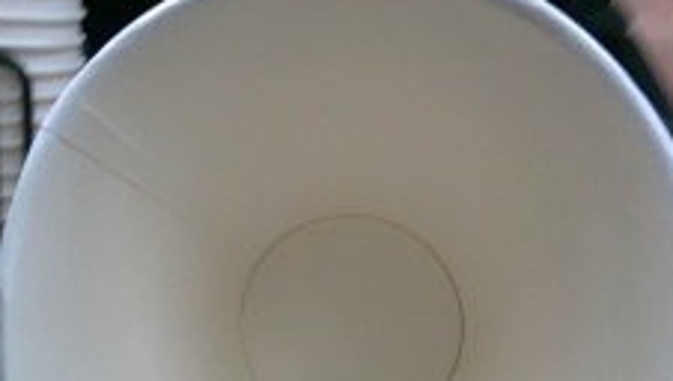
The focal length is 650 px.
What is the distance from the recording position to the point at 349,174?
0.105 metres

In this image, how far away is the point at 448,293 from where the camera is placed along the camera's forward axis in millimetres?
116

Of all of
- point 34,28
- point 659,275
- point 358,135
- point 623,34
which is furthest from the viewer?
point 34,28

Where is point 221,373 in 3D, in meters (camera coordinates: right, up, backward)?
(-0.020, -0.032, -0.111)

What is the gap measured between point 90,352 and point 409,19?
2.34 inches

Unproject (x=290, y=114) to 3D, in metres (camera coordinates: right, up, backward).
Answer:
(-0.007, 0.011, -0.094)

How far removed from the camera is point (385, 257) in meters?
0.117

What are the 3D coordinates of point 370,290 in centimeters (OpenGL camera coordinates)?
(0.6, -1.8, -11.7)

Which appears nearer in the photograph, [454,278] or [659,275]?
[659,275]

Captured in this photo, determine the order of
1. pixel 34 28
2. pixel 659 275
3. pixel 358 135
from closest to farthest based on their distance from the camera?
1. pixel 659 275
2. pixel 358 135
3. pixel 34 28

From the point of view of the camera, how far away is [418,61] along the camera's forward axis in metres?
0.087

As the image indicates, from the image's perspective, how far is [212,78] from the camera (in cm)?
8.7

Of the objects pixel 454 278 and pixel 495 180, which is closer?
pixel 495 180

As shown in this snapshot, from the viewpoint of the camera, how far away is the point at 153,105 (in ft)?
0.276

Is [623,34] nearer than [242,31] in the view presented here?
No

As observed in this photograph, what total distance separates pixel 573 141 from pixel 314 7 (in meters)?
0.035

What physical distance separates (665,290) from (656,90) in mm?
120

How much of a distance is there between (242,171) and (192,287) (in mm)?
21

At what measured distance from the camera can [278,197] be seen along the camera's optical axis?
0.354ft

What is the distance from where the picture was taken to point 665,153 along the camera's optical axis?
7.2cm

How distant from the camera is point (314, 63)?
89mm
